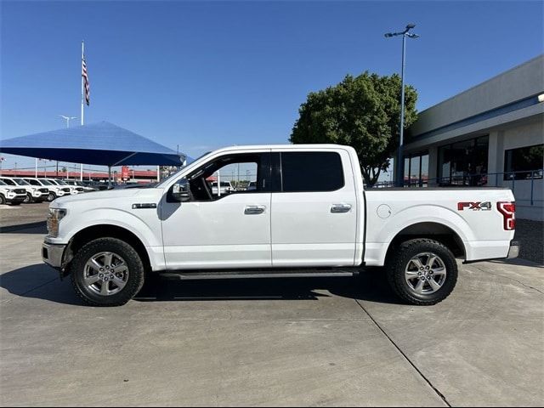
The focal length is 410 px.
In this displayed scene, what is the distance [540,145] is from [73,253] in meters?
16.5

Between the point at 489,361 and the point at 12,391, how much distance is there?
4.05 m

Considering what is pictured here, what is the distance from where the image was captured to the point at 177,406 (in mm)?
3020

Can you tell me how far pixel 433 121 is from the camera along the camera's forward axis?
2331 centimetres

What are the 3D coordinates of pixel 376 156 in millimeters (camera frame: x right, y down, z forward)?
(6597, -2989, 26016)

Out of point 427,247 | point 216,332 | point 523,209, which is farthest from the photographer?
point 523,209

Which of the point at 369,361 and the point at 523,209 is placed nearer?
the point at 369,361

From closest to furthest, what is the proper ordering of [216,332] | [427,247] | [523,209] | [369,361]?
1. [369,361]
2. [216,332]
3. [427,247]
4. [523,209]

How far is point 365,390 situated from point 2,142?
11.9m

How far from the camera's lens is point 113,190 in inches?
210

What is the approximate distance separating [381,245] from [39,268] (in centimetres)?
616

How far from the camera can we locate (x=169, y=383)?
335cm

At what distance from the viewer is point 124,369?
3.60 m

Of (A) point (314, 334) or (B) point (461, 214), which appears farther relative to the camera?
(B) point (461, 214)

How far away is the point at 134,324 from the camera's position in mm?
4688

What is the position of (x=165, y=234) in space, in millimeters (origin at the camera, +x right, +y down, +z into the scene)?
(-1325, 375, 5102)

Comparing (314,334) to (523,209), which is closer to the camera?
(314,334)

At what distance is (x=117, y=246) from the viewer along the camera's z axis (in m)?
5.11

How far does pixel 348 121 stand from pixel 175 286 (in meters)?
20.6

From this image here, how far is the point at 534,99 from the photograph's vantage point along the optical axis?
14.4m

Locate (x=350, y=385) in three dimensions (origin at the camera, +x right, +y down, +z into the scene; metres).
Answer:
(0.63, 1.46, 3.31)

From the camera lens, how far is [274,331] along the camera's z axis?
14.5ft

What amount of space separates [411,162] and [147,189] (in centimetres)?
2732
